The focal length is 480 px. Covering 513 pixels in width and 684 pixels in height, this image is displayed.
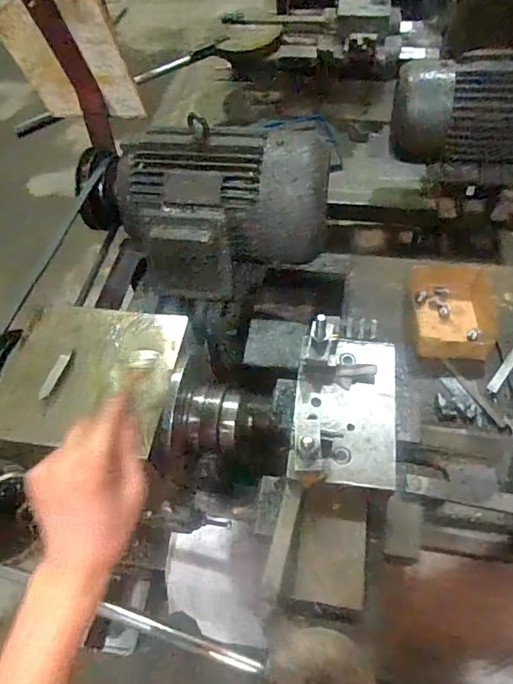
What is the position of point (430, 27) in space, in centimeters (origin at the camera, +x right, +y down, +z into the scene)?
(41.0, -74.3, 112.1)

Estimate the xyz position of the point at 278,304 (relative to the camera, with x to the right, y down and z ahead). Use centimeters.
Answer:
(6.3, -11.0, 138.0)

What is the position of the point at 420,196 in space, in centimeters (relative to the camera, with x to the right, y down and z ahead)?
(34.4, -30.5, 99.5)

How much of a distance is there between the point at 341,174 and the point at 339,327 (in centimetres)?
61.1

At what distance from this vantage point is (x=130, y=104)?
84.7 cm

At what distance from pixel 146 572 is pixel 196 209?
0.52 metres

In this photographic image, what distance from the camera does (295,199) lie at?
2.110ft

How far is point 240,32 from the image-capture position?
1.14 metres

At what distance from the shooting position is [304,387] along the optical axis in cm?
55.4

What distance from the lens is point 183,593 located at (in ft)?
2.15

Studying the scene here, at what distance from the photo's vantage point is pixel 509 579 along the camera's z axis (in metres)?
0.57

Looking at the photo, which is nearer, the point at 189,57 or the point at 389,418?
the point at 389,418

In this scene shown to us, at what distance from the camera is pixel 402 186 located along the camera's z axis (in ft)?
3.33

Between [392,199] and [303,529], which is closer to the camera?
[303,529]

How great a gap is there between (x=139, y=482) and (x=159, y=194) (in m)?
0.45

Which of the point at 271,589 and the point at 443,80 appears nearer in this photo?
the point at 271,589

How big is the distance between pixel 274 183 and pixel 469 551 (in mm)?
508

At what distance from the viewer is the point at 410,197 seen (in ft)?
3.25

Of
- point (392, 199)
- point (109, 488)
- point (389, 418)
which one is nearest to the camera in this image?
point (109, 488)

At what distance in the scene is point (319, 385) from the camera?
21.80 inches

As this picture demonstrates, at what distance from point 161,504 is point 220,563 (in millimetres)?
150

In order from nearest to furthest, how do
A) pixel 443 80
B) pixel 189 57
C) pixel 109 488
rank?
pixel 109 488
pixel 443 80
pixel 189 57

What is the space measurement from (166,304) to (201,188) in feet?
0.64
